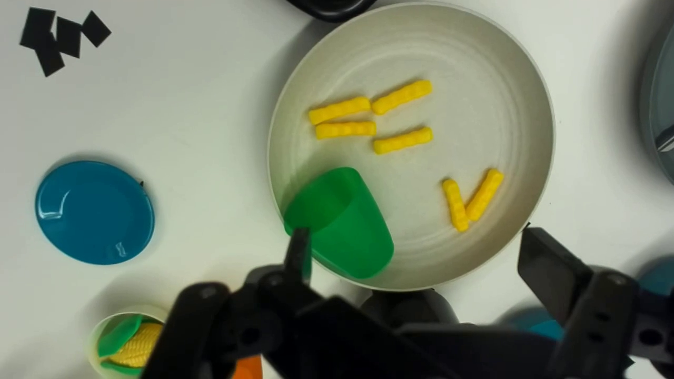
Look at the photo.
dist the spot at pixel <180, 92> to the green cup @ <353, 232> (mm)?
186mm
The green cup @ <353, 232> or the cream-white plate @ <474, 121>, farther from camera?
the cream-white plate
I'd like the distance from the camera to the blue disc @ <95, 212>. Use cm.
34cm
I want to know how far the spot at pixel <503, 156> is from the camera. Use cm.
36cm
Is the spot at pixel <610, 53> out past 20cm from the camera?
yes
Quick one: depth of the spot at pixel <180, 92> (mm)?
325mm
